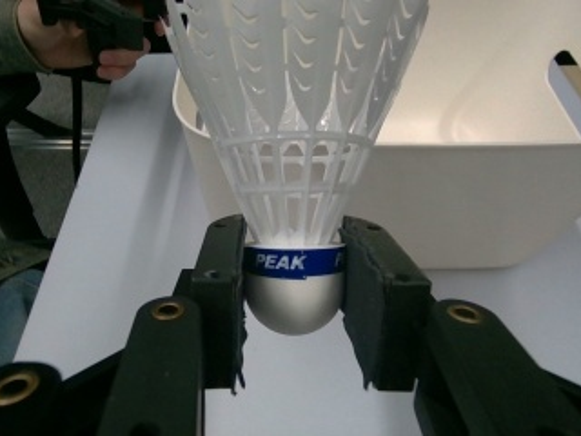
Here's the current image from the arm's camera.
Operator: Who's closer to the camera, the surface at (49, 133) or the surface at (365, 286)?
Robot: the surface at (365, 286)
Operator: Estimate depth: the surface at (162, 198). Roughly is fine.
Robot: 13 inches
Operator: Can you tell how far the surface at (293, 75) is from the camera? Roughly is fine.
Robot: 3 inches
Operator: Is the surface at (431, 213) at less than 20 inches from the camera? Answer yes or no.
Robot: yes
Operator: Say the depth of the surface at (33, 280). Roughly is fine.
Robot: 16 inches
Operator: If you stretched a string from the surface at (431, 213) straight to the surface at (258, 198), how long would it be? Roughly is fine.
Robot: 7 inches
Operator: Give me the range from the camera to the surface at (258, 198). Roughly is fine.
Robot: 3 inches
